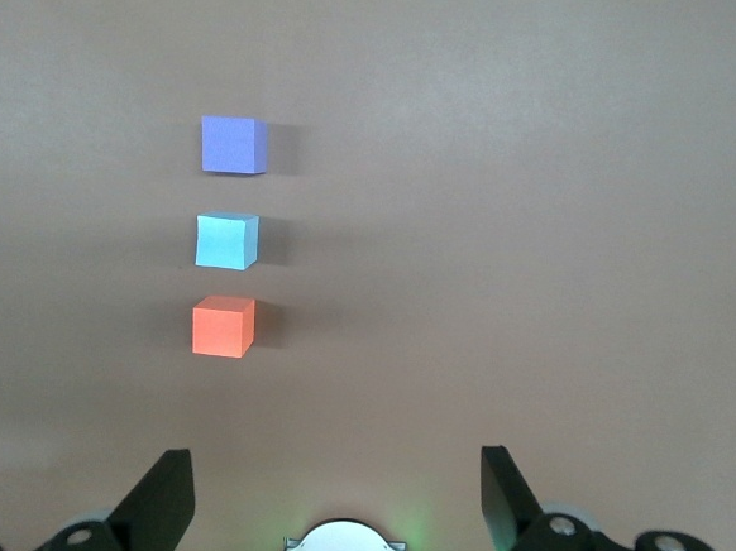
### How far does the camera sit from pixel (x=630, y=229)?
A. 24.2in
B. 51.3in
A

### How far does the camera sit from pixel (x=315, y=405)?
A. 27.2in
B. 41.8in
A

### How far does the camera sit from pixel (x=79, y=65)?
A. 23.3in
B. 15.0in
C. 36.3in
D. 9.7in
A

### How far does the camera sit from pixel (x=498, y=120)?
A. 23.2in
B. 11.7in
A

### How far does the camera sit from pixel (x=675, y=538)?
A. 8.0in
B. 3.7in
B

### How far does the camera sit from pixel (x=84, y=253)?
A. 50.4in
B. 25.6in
B

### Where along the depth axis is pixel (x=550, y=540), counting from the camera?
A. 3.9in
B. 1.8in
A

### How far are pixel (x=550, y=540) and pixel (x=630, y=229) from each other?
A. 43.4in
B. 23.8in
B

